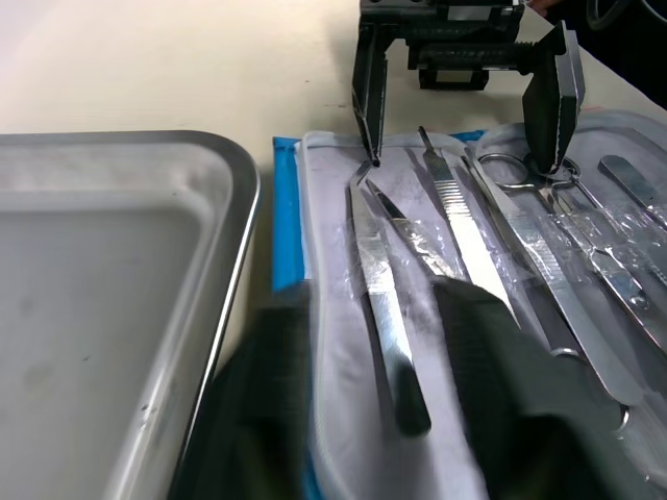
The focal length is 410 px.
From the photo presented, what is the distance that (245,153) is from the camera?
0.589 ft

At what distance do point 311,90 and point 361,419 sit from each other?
22.4cm

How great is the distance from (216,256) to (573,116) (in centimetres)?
16.3

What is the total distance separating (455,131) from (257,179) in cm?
12.2

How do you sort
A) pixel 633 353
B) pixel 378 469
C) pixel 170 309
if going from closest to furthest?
pixel 378 469
pixel 633 353
pixel 170 309

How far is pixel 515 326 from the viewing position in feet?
0.244

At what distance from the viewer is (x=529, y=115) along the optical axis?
19.9 cm

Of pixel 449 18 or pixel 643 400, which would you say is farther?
pixel 449 18

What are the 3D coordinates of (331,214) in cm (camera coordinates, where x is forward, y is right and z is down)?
(15.1, -0.1, -1.3)

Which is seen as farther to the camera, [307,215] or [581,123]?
[581,123]

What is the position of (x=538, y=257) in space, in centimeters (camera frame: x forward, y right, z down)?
(14.8, 7.4, 0.3)

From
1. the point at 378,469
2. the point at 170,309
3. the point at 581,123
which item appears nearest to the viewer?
the point at 378,469

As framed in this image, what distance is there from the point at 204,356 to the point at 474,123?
0.629ft

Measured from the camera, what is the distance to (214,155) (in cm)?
18.3

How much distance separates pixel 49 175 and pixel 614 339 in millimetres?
256

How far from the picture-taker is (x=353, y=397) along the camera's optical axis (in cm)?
10.3

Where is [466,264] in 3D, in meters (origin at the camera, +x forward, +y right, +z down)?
(0.133, 0.043, 0.005)

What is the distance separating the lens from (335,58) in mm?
295

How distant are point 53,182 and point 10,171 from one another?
0.021 metres

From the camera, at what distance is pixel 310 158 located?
188mm

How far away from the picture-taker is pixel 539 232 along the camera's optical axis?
0.157 m

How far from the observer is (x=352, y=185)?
0.161 metres

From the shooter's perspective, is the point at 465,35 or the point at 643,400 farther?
the point at 465,35
